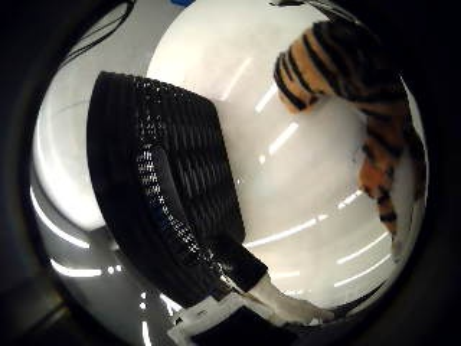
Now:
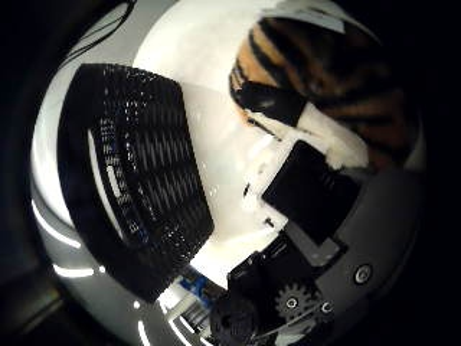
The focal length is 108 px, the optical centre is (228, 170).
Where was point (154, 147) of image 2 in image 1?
[200, 169]
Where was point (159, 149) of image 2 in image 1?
[203, 170]
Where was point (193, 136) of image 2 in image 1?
[229, 153]
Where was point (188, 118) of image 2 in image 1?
[222, 136]
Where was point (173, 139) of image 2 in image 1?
[214, 158]
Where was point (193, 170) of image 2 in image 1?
[231, 187]
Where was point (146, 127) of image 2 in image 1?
[190, 149]
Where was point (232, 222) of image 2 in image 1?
[265, 233]
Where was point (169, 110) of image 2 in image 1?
[207, 129]
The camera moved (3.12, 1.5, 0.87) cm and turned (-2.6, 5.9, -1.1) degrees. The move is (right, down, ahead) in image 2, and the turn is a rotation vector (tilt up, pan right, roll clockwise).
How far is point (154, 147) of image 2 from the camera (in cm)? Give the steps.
Same point in image 1: (200, 169)
Lens distortion: too large to triangulate
Depth by eye ≈ 8.6 cm
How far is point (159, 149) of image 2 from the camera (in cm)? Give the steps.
Same point in image 1: (203, 170)
Lens distortion: too large to triangulate
Depth by eye ≈ 9.0 cm
